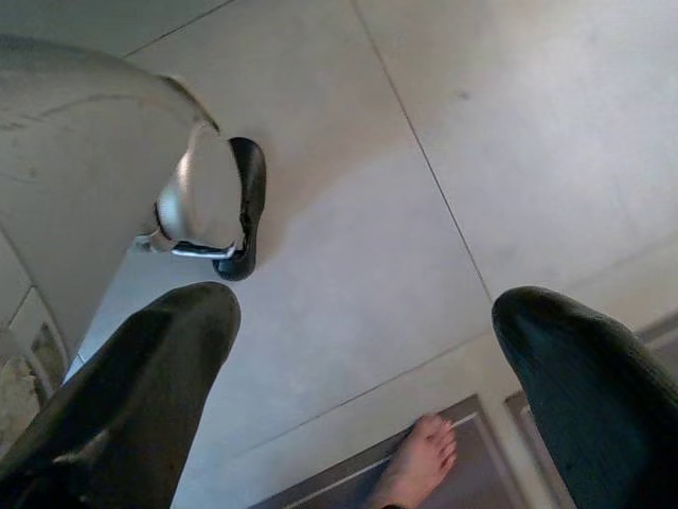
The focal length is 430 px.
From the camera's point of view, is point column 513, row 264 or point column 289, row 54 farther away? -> point column 513, row 264
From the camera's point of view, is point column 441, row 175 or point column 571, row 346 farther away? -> point column 441, row 175
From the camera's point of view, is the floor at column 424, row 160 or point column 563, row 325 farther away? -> floor at column 424, row 160
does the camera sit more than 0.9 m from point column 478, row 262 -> no
